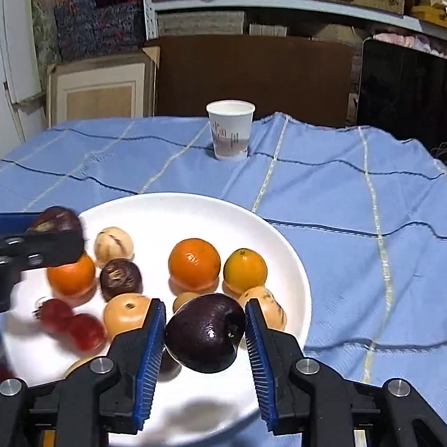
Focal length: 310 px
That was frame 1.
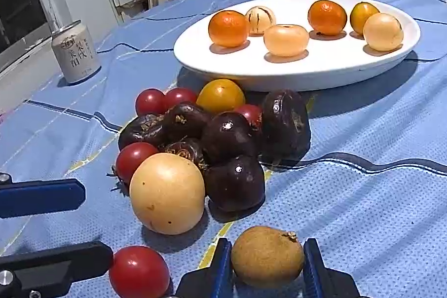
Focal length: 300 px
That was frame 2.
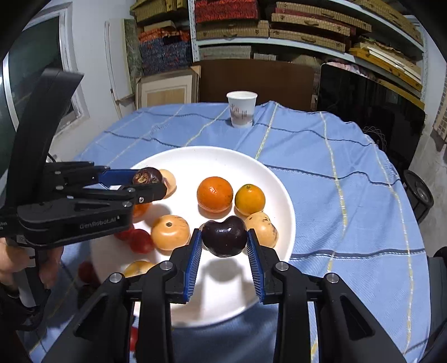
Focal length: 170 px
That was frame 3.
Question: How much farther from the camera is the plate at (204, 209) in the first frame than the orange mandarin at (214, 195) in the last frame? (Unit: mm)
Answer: 129

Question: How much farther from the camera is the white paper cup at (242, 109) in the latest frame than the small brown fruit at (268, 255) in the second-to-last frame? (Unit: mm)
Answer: 262

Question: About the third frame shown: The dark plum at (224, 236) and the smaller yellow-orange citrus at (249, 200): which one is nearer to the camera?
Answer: dark plum

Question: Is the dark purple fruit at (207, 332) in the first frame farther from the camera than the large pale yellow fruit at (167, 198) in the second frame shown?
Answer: no

